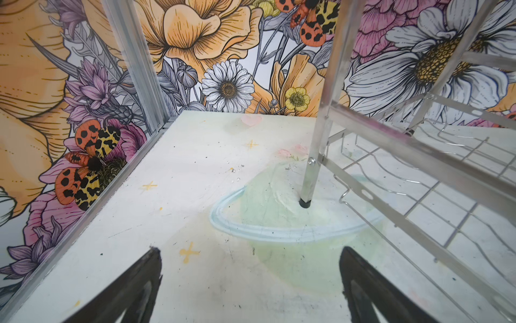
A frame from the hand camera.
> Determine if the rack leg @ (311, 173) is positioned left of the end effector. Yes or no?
no
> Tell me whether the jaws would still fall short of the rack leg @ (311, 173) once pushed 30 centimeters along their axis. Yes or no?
no
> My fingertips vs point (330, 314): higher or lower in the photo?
higher
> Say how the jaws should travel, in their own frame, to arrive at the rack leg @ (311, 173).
right: 7.7 centimeters, down: 3.2 centimeters and forward: 13.0 centimeters
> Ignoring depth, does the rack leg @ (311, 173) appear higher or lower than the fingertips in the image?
higher
